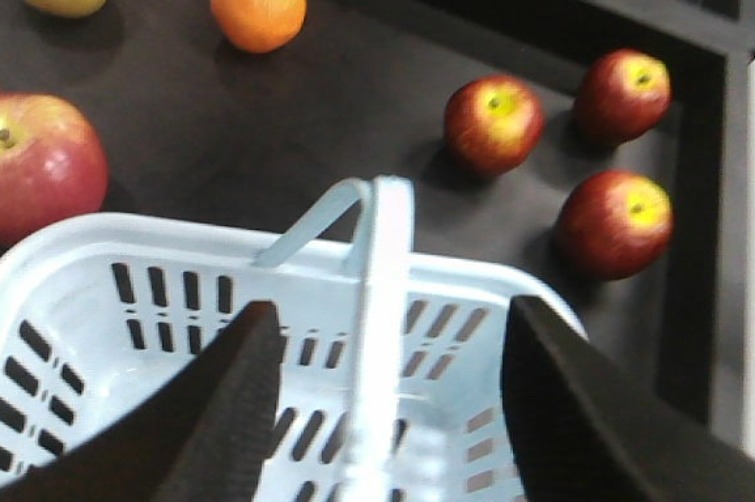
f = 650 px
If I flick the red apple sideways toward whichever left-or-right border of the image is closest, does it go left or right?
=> right
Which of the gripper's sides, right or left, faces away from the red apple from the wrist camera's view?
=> left
